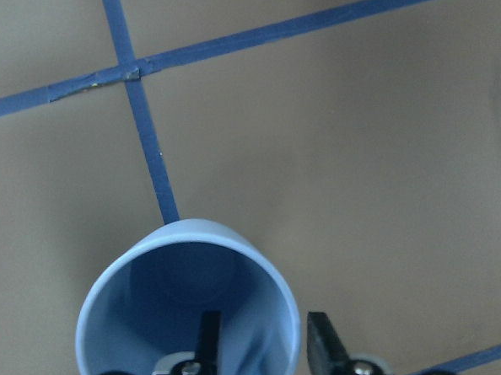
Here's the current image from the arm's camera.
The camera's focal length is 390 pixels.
Query: The gripper must shift which way to line up with the cup, left or right?
(A) right
(B) left
Result: (B)
Query: tcp to the cup along the approach axis, how far
(A) 63 mm
(B) 134 mm
Result: (A)
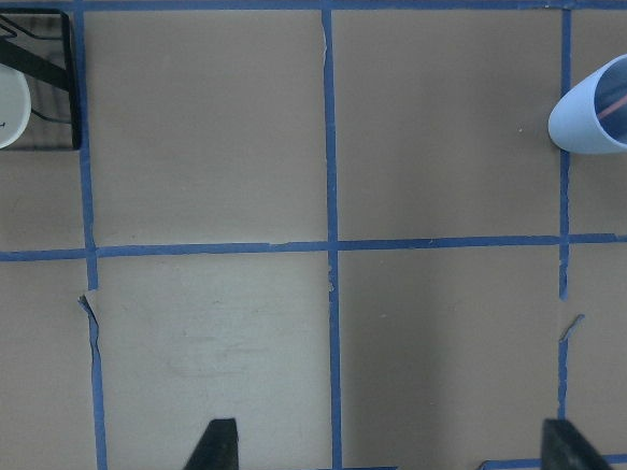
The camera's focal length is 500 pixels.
Query: The gripper must shift which way to line up with the cup at <615, 102>, left or right?
(A) left
(B) right
Result: (B)
Query: tcp to the cup at <615, 102> along the approach axis, how far
(A) 326 mm
(B) 703 mm
(C) 1513 mm
Result: (A)
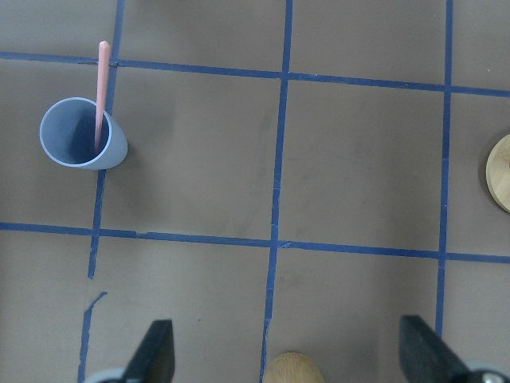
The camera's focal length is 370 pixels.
Query: The gripper must shift which way to line up with the cup at <83, 135>, left or right?
(A) left
(B) right
Result: (A)
Query: tcp to the cup at <83, 135> along the approach axis, how far
(A) 676 mm
(B) 339 mm
Result: (B)
